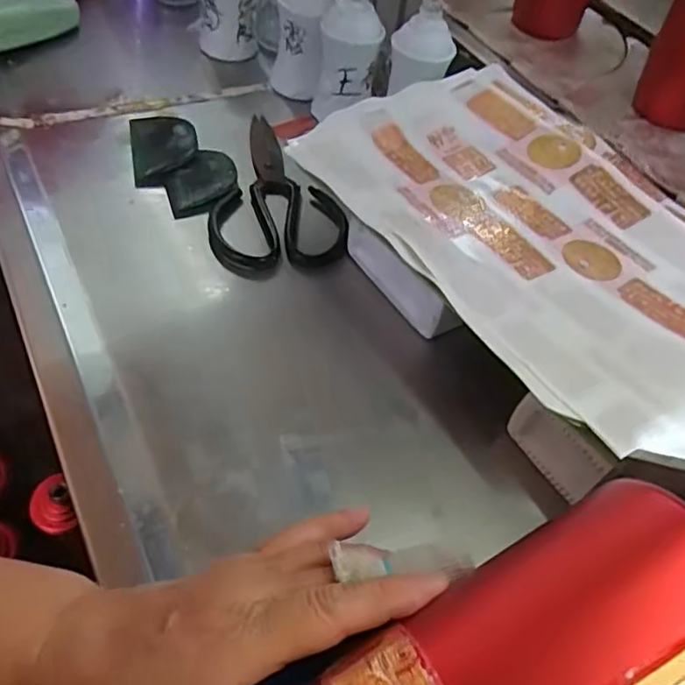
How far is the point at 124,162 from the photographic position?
20.07 inches

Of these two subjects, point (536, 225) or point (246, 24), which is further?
point (246, 24)

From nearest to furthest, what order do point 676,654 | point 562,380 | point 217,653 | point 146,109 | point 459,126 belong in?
point 676,654 < point 217,653 < point 562,380 < point 459,126 < point 146,109

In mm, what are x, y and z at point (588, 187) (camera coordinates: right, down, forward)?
(184, -117, 469)

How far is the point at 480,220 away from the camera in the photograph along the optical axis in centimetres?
44.7

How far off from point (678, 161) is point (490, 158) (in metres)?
0.207

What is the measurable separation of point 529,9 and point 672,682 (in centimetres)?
69.9

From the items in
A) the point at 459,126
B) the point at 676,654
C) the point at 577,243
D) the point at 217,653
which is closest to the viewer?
the point at 676,654

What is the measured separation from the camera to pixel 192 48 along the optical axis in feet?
2.069

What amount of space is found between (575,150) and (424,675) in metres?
0.417

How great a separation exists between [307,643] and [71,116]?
497 mm

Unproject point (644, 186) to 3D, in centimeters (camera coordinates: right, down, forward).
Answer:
(23.0, -11.9, 47.6)

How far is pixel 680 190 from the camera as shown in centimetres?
53.2

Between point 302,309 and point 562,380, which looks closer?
point 562,380

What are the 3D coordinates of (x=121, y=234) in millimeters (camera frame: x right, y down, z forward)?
(-171, -83, 482)

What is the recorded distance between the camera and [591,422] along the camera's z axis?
328 millimetres

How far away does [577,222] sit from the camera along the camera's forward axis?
1.487 feet

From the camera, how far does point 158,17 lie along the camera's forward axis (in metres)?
0.682

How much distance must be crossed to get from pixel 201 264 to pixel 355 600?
0.298 metres

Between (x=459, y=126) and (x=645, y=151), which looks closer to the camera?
(x=459, y=126)

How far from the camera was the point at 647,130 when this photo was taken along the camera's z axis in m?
0.598

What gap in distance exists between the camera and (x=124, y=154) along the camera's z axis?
20.40 inches

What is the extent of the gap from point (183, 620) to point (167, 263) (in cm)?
29.1
